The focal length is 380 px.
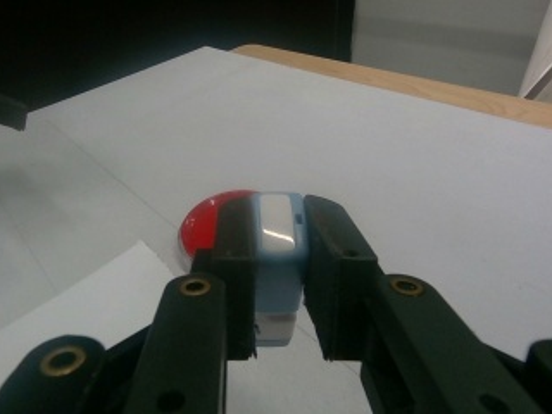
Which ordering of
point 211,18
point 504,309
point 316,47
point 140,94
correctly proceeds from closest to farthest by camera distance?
point 504,309, point 140,94, point 211,18, point 316,47

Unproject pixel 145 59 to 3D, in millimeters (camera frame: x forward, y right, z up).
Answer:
(742, -266, 301)

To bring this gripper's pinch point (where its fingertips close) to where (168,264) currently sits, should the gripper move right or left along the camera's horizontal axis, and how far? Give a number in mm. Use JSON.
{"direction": "left", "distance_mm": 73}

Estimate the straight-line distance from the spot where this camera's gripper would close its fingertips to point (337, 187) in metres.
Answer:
0.201

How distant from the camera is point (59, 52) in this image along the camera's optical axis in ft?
1.956

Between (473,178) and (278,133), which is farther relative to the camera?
(278,133)

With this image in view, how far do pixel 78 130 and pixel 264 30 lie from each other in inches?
33.28

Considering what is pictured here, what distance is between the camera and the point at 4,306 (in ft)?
0.760

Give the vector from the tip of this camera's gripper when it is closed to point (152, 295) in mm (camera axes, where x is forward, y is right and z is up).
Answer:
(119, -77, -50)

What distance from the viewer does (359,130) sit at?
1.229ft

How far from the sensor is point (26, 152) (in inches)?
15.43

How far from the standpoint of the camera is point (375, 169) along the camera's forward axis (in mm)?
320

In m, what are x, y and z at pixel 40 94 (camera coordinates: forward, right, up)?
(0.582, -0.387, 0.186)

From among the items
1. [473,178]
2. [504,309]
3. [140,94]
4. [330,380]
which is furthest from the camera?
[140,94]

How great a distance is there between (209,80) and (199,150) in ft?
0.611

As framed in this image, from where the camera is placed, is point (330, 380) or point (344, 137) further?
point (344, 137)

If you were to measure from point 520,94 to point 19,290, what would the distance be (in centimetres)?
175.3

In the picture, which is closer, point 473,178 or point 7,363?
point 7,363

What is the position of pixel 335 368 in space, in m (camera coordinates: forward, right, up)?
(0.192, 0.030, -0.081)

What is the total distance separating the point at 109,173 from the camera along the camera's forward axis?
13.69 inches

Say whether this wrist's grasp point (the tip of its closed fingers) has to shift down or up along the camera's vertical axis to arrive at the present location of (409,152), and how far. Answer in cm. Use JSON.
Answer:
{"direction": "up", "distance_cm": 5.4}

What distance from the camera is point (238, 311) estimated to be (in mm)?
76

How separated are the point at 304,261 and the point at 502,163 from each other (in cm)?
29.2

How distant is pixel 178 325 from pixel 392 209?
0.244 meters

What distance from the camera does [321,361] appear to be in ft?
0.639

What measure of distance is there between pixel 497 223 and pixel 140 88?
449 millimetres

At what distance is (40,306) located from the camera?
230 mm
